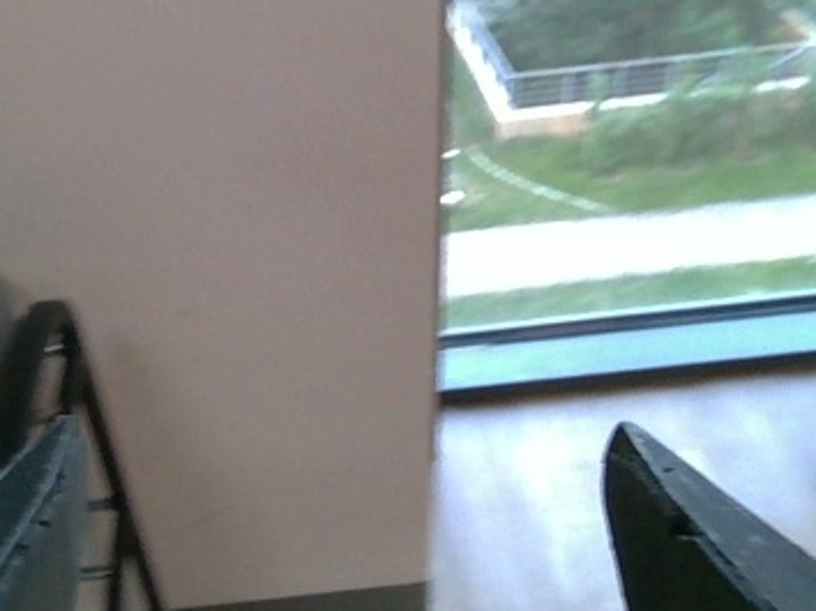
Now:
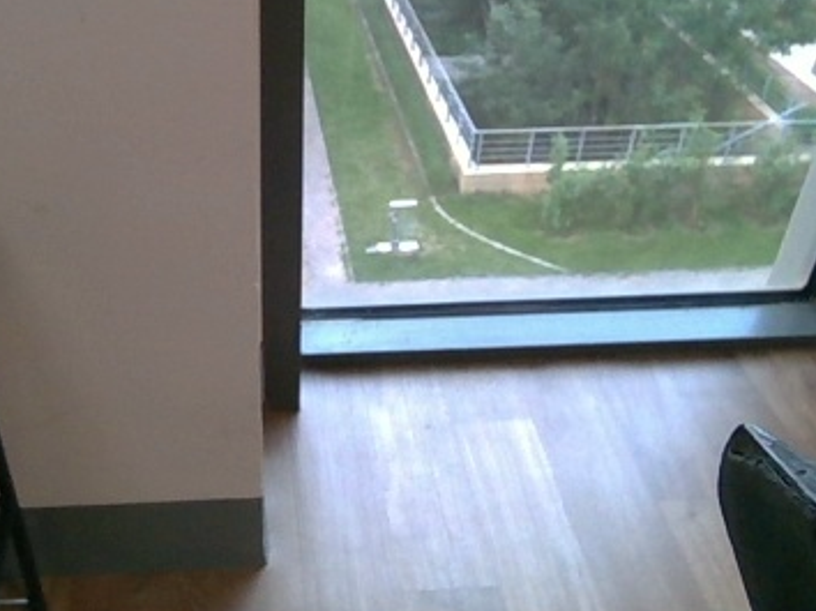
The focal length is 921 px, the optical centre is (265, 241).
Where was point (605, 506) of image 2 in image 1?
hidden
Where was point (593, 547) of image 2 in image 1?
hidden
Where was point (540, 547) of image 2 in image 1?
hidden
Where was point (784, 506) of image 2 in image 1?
on the gripper
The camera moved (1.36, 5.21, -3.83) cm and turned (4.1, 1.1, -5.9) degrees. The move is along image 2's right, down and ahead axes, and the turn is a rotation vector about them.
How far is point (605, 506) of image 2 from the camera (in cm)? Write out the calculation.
Same point in image 1: hidden, so can't triangulate
Estimated depth ≈ 107.7 cm
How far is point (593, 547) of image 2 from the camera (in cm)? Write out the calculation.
Same point in image 1: hidden, so can't triangulate
Estimated depth ≈ 102.6 cm
